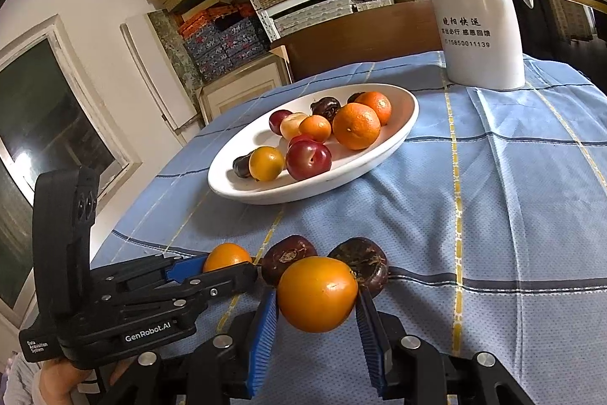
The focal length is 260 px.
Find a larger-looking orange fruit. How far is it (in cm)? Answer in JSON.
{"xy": [317, 291], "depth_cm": 10.9}
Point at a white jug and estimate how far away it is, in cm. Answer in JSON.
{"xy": [487, 41], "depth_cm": 22.3}
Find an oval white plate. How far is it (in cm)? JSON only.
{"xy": [349, 164], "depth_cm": 18.8}
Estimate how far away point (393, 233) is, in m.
0.18
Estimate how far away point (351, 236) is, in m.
0.19
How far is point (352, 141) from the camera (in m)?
0.24
